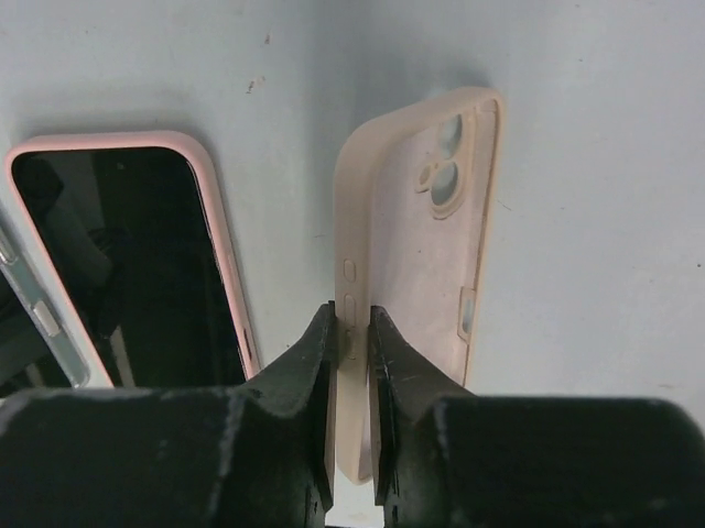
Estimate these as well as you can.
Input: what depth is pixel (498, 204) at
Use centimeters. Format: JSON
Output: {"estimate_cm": 16.6}
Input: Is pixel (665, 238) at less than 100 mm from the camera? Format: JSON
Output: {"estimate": false}
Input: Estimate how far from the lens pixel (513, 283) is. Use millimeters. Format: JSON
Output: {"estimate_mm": 185}
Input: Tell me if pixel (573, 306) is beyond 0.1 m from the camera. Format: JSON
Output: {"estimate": true}
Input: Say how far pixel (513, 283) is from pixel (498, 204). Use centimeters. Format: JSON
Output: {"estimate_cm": 3.9}
